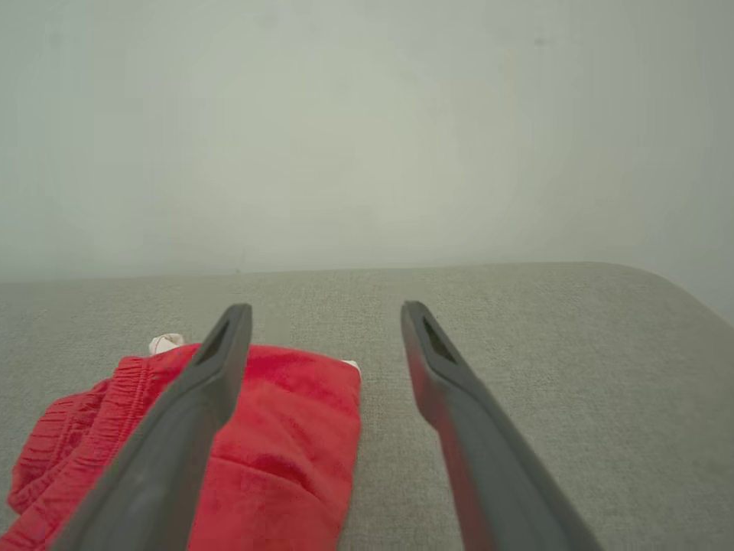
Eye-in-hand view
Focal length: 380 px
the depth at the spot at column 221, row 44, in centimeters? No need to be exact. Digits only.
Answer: 45
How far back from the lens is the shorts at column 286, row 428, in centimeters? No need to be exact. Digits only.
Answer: 18
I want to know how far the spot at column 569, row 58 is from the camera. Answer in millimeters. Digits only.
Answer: 468
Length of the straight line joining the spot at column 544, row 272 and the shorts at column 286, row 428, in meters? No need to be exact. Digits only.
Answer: 0.34
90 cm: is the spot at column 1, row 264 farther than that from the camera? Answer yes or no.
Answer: No
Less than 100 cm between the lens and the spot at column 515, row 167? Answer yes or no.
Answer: Yes
